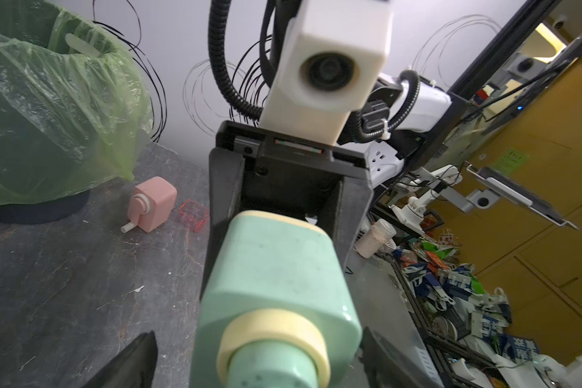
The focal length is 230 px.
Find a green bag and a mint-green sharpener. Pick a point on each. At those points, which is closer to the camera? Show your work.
Green bag: at (38, 113), depth ≈ 22.7 cm
Mint-green sharpener: at (276, 269), depth ≈ 8.4 cm
Comparison: 8.4 < 22.7
Answer: mint-green sharpener
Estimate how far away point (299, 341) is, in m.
0.067
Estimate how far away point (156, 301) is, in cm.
36.1
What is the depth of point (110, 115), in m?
0.277
